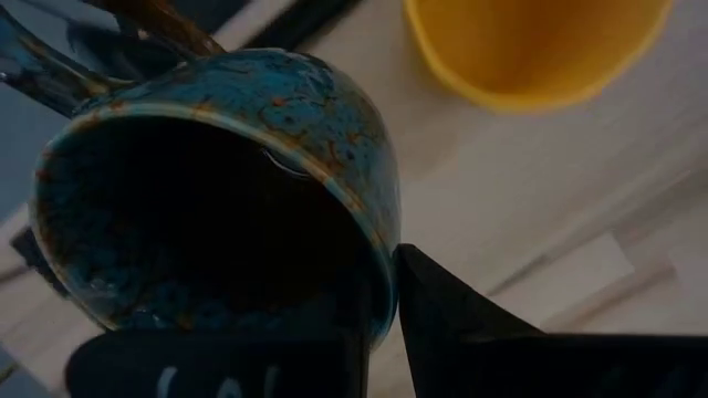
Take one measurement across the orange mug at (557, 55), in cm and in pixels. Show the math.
Physical size ≈ 7.1 cm
Endpoints: (422, 55), (638, 55)
Apparent size = 638 − 422 = 216 px
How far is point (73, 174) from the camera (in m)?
0.096
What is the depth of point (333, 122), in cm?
9.4
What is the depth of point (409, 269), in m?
0.088
